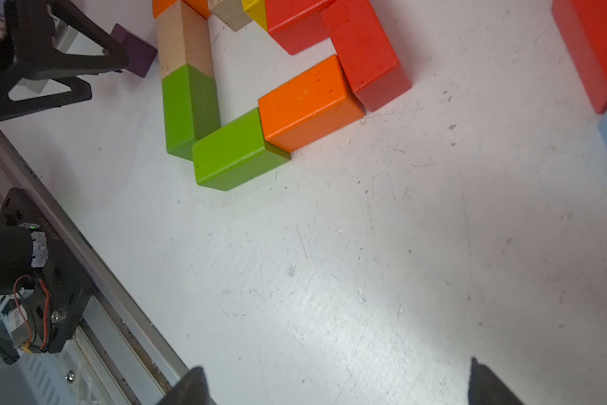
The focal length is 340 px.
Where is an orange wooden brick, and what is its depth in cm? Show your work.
Location: (311, 105)
Edges: (263, 128), (348, 86)
Span in the image = sqrt((348 - 263)^2 + (128 - 86)^2) = 95 px
Actual span ≈ 6.1 cm
Depth = focal length * actual span / span in the image = 340 * 6.1 / 95 = 21.8 cm
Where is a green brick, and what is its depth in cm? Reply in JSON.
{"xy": [233, 154], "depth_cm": 22.9}
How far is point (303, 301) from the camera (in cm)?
21.6
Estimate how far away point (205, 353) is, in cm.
24.1
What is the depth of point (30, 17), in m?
0.219
